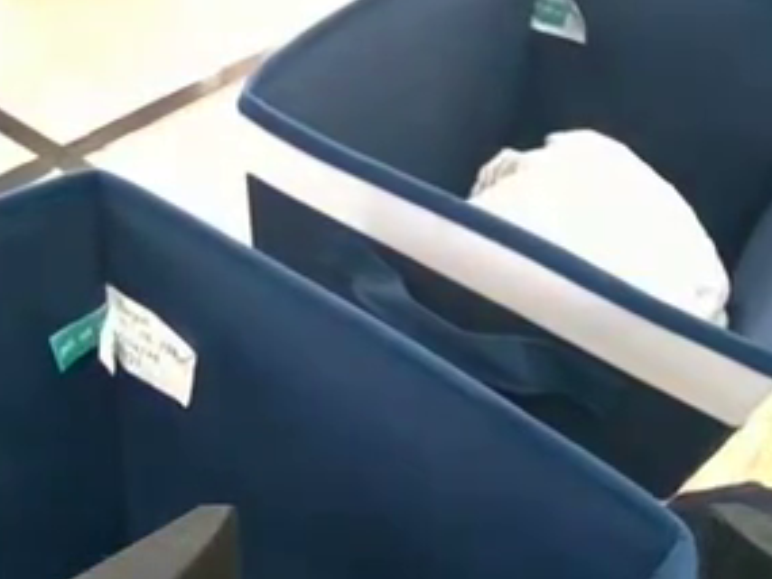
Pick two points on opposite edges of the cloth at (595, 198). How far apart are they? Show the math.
Actual span ≈ 14.9 cm
Edge pixels: (506, 152), (722, 264)
Span in the image = sqrt((722 - 506)^2 + (264 - 152)^2) = 243 px
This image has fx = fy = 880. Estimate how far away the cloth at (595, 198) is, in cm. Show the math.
Distance from the camera = focal length * actual span / span in the image = 880 * 14.9 / 243 = 54.0 cm
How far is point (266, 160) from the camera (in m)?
0.388
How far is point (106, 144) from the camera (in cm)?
221.5
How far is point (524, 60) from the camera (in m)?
0.701
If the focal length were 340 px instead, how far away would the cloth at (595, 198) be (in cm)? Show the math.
Distance from the camera = focal length * actual span / span in the image = 340 * 14.9 / 243 = 20.8 cm
